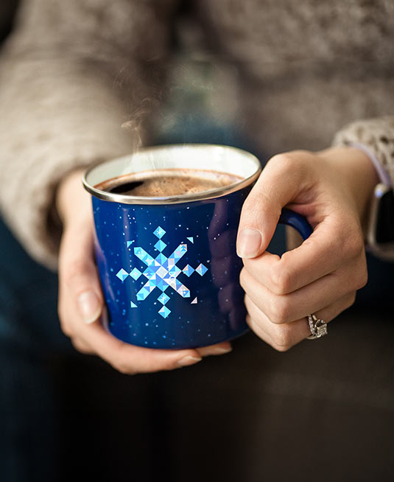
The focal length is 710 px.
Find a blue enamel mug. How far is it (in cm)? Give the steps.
Pixel: (174, 248)
Edge pixels: (163, 348), (187, 144)
Apparent size = √((187 − 163)² + (348 − 144)²) = 205 px
True size ≈ 10.0 cm
Depth = focal length × true size / apparent size = 710 × 10.0 / 205 = 34.6 cm
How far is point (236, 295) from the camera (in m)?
0.36
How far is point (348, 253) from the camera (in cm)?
34.5
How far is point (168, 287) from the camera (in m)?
0.34
